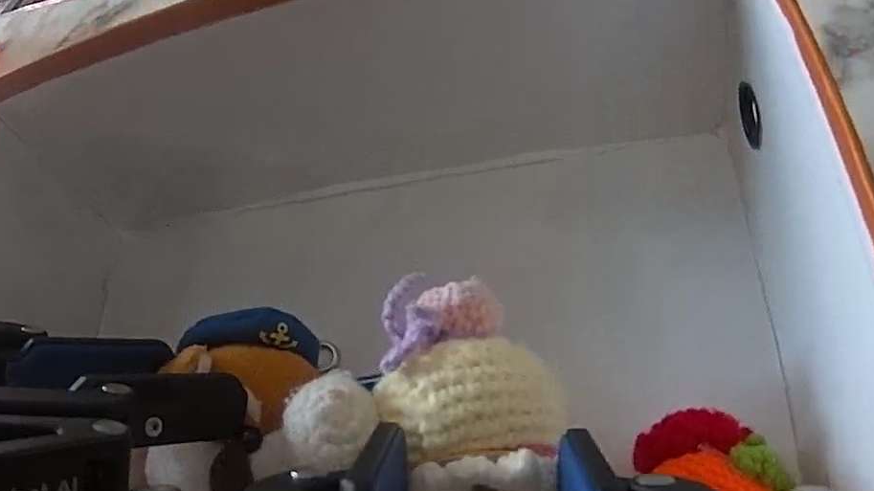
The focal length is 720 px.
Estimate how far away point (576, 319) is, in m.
0.256
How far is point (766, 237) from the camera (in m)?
0.237
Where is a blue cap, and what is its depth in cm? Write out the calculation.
Position in the image: (263, 328)
Endpoints: (193, 324), (318, 340)
Span in pixels = sqrt((318 - 193)^2 + (340 - 324)^2) = 126 px
Real span ≈ 4.1 cm
Distance from the camera = focal length * real span / span in pixels = 720 * 4.1 / 126 = 23.4 cm
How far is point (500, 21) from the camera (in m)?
0.238
